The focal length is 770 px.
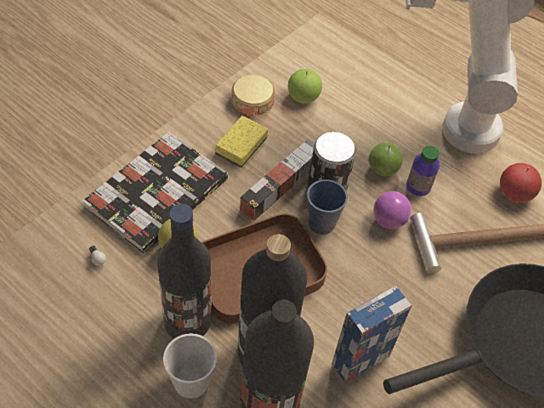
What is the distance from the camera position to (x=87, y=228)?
4.383ft

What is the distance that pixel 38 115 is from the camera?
229.6 centimetres

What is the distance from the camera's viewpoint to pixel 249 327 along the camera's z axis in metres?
0.980

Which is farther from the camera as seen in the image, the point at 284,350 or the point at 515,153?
the point at 515,153

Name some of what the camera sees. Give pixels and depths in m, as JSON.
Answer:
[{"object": "cup", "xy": [326, 201], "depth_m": 1.360}, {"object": "sponge", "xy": [241, 141], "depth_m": 1.439}, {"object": "can", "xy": [332, 159], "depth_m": 1.319}]

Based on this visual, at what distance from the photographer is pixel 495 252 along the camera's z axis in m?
1.359

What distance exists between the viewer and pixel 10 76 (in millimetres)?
2381

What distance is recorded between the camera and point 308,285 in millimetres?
1262

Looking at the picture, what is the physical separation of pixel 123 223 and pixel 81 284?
0.128 m

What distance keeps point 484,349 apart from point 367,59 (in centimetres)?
68.2

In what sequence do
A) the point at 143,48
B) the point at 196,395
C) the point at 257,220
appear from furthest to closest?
the point at 143,48
the point at 257,220
the point at 196,395

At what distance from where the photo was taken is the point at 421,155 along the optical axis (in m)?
1.366

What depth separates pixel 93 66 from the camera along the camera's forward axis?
2429mm

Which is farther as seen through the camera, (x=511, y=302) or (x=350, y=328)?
(x=511, y=302)

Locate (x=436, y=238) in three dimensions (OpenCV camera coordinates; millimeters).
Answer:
(286, 60, 1338)

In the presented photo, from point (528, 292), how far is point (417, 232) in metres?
0.211

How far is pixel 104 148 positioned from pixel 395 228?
1151 millimetres

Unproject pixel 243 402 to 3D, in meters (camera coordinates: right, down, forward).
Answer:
(-0.041, 0.284, 1.100)
